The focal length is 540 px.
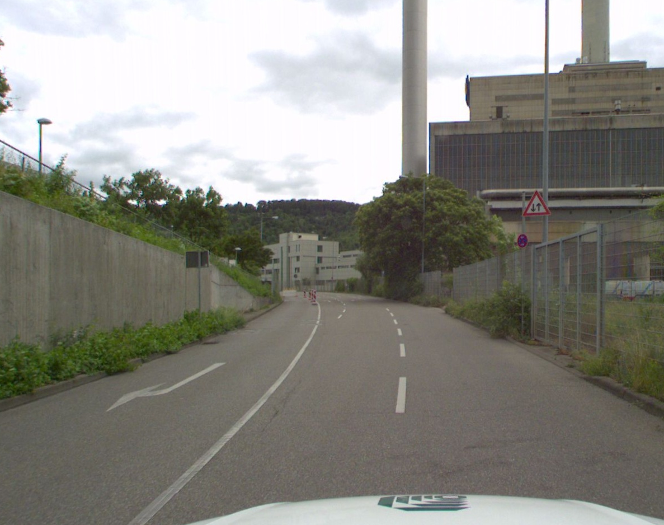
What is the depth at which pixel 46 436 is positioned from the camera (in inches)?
255

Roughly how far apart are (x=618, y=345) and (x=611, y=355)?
0.25 metres

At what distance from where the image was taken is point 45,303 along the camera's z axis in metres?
12.2

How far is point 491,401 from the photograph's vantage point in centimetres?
702

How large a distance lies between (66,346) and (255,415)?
7.02m

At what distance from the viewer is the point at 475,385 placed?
327 inches

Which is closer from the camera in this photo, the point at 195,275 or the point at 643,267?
the point at 643,267

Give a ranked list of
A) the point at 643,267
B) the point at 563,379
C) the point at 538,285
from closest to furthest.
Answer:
the point at 643,267 < the point at 563,379 < the point at 538,285

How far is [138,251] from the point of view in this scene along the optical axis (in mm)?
17563

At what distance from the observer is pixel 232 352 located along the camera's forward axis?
48.3 feet

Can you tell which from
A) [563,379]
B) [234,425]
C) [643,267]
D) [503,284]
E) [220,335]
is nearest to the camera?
[234,425]

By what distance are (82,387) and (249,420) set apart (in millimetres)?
4536

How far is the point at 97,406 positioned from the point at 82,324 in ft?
20.4

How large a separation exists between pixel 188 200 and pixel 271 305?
963 cm

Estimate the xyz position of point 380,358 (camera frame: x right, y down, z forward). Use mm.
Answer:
(1160, 2101, 11841)

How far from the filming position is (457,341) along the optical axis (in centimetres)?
1509

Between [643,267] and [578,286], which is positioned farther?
[578,286]

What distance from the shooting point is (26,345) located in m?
10.7

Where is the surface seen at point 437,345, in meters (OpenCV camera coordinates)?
(2.95, 2.23, 14.43)

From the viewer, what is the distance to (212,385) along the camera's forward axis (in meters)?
9.30

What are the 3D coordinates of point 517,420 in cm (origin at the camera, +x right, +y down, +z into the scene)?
(221, 183, 603)

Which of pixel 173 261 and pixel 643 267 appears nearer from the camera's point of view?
pixel 643 267

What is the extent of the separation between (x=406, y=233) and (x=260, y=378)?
4028 cm
